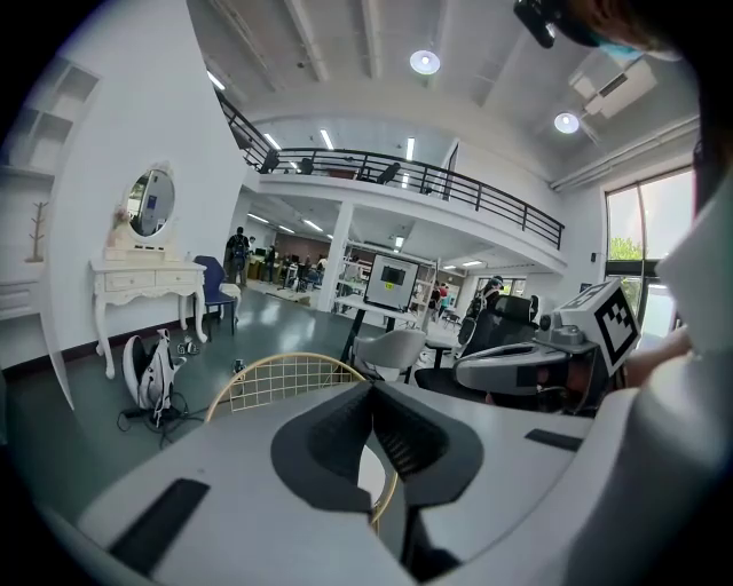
For this image, determine the depth of the point at (482, 179). around 9.8 feet
Depth estimate for the point at (316, 341), please. around 7.1 feet
Between the point at (438, 359) and the point at (323, 342), how much farther out is the latter? around 3.0 feet
How far does the camera sit from the point at (399, 342)? around 3.0 feet
